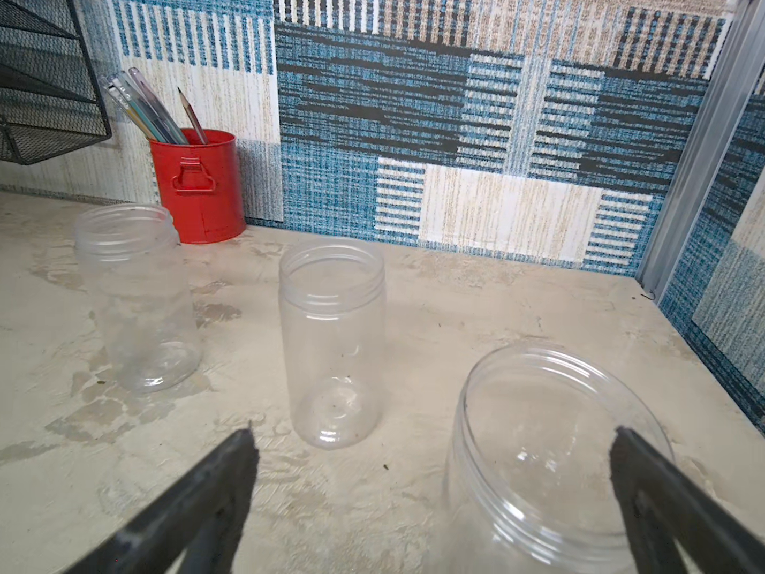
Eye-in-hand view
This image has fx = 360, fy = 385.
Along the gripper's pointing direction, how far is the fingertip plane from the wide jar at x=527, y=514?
0.7 centimeters
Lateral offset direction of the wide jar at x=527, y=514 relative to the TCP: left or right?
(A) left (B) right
B
